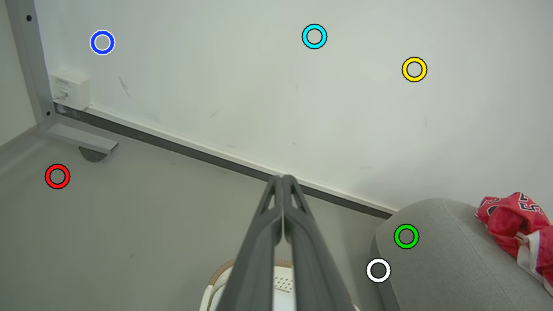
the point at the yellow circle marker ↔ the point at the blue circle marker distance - 831 millimetres
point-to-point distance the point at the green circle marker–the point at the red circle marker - 923 millimetres
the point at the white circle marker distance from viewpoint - 619 millimetres
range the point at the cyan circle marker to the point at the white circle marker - 675 millimetres
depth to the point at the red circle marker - 510 millimetres
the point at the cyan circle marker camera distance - 517 millimetres
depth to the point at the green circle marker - 557 millimetres
